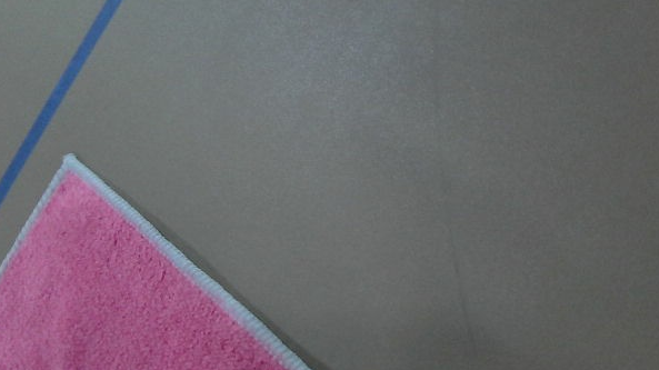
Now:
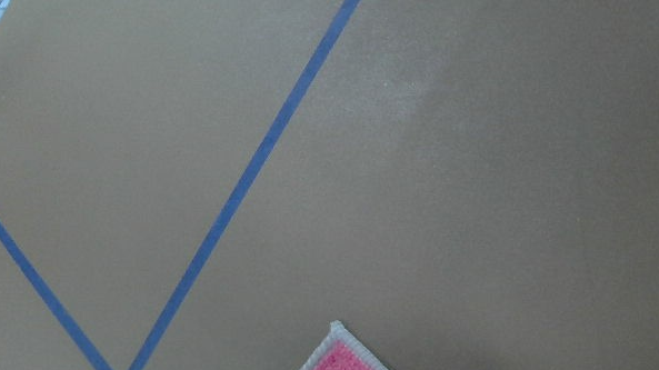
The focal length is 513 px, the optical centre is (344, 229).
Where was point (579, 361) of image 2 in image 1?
[424, 201]
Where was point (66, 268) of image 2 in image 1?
out of view
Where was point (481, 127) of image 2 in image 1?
out of view
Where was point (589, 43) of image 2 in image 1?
out of view
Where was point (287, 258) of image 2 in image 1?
[131, 119]
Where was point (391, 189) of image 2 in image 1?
[245, 35]
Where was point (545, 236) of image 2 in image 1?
[398, 72]
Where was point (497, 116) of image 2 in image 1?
out of view
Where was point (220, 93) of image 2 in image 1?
out of view
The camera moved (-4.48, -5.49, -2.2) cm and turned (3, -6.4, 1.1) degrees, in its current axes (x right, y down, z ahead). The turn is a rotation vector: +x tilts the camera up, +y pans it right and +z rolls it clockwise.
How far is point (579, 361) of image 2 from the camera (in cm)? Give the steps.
Same point in image 1: (424, 201)
Lens distortion: small
Corrected for the turn = (424, 201) rotated by (-3, 6.4, -1.1) degrees = (484, 225)
Parallax in y = 225 - 361 = -136 px
Pixels from centre = 225 - 229 = -4 px
Depth = (focal length * move down - pixels from centre * move ahead) / parallax = (513 * (-5.49) - (-4) * (-2.2)) / (-136) = (-2816.37 - 8.8) / (-136) = -2825.17 / (-136) = 20.8 cm
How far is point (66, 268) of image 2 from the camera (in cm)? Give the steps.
Same point in image 1: out of view, so can't triangulate
Estimated depth: about 38.1 cm
